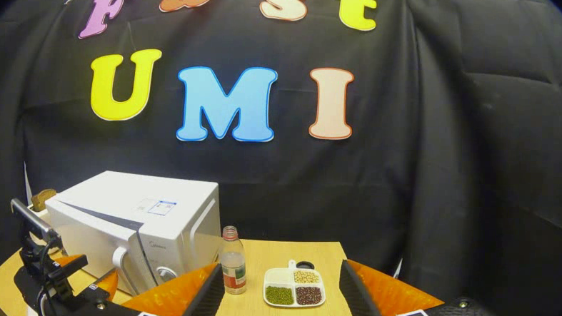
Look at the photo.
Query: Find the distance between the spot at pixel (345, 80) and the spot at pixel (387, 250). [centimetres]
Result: About 83.0 cm.
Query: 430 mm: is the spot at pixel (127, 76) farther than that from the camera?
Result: Yes.
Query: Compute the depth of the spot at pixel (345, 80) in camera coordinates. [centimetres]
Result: About 77.2 cm.
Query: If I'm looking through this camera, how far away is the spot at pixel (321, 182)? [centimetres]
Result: About 80.7 cm.
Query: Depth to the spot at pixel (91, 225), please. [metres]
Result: About 0.311 m.
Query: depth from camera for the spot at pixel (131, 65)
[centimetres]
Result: About 65.0 cm.
